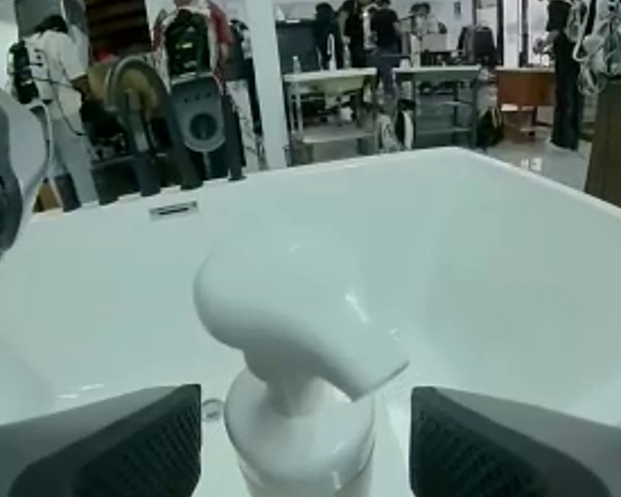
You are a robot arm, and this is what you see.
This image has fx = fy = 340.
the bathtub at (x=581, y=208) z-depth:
49cm
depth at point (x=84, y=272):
71cm
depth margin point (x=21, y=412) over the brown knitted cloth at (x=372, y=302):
brown knitted cloth not found
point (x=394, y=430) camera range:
73cm
